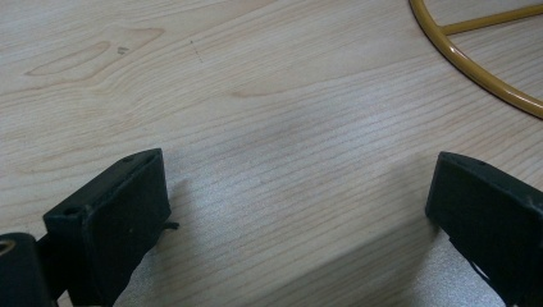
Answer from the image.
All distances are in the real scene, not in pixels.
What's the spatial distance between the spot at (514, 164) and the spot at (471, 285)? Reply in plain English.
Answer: I get 2.1 inches.
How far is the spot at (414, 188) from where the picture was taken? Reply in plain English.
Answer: 4.1 inches.
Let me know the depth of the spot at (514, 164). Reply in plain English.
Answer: Approximately 4.3 inches.
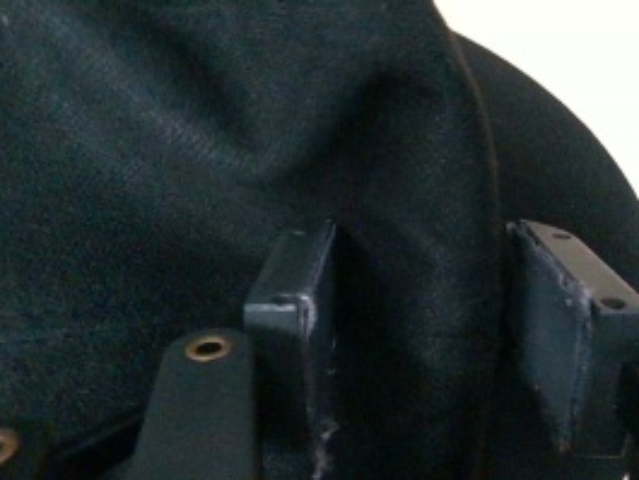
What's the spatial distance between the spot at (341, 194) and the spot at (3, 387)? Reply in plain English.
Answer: I get 3.4 inches.
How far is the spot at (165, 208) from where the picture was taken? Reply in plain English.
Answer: 4.7 inches.
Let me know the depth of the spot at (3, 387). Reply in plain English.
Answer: Approximately 4.8 inches.
